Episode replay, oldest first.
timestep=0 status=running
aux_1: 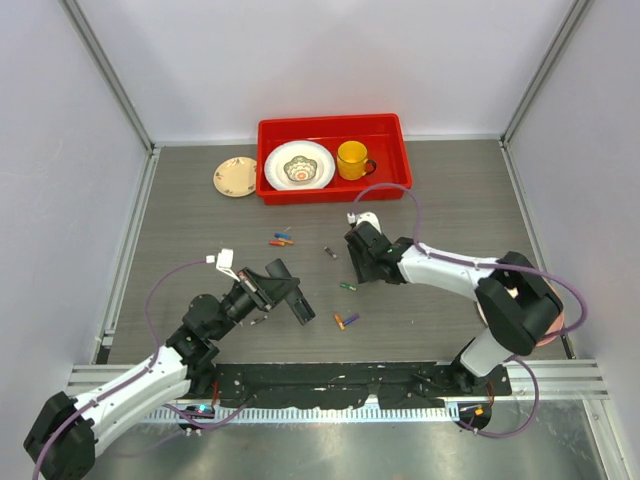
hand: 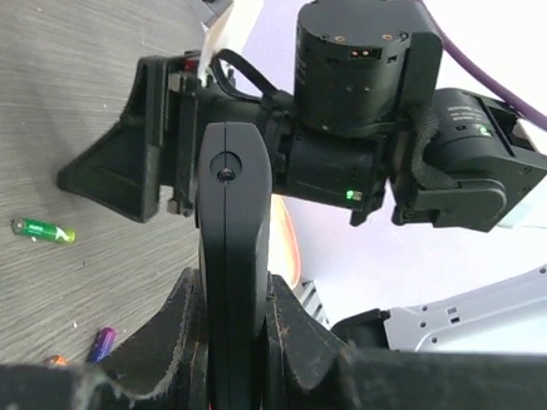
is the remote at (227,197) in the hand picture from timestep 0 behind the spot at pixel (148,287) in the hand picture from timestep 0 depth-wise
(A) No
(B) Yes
(A) No
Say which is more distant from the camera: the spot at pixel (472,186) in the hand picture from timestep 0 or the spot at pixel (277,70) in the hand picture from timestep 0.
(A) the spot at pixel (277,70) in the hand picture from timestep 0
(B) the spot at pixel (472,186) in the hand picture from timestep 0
(A) the spot at pixel (277,70) in the hand picture from timestep 0
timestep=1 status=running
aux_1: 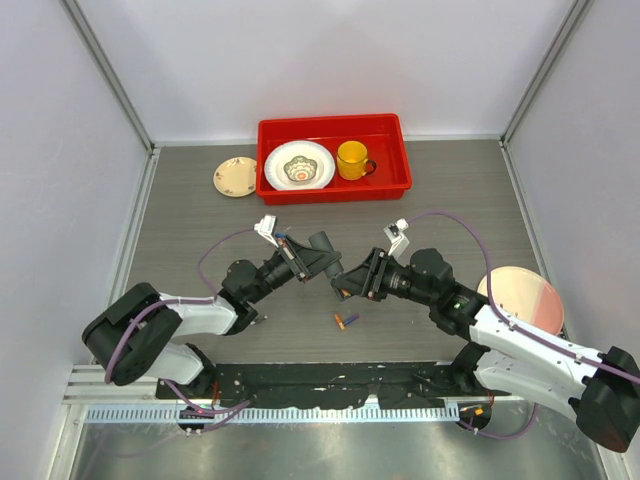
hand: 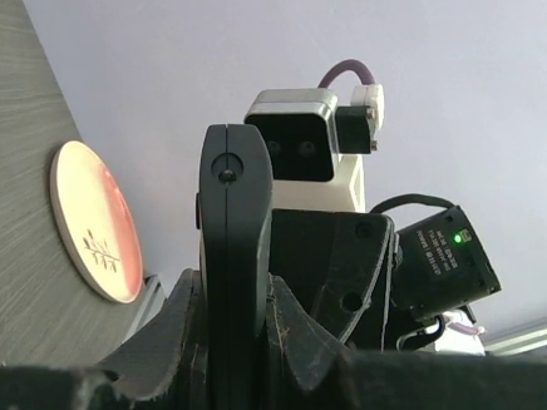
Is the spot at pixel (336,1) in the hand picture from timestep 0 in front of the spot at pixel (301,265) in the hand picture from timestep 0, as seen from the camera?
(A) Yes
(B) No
(A) Yes
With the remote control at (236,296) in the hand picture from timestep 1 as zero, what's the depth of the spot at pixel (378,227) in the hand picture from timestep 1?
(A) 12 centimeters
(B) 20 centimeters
(A) 12 centimeters
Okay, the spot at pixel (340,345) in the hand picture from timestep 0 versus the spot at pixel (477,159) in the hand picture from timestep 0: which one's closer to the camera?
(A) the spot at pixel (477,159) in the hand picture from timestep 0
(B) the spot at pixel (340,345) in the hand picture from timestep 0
(B) the spot at pixel (340,345) in the hand picture from timestep 0
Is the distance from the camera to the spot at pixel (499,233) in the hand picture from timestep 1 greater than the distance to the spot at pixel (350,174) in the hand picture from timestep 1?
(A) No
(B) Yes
(B) Yes
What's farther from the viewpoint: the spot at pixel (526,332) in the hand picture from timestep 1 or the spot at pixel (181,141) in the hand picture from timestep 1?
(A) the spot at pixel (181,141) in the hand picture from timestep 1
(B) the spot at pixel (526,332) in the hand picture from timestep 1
(B) the spot at pixel (526,332) in the hand picture from timestep 1
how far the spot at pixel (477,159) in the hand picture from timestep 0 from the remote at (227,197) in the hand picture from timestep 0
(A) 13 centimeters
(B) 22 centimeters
(B) 22 centimeters
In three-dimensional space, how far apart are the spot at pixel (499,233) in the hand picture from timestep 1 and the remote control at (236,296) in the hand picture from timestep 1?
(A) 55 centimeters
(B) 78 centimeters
(B) 78 centimeters
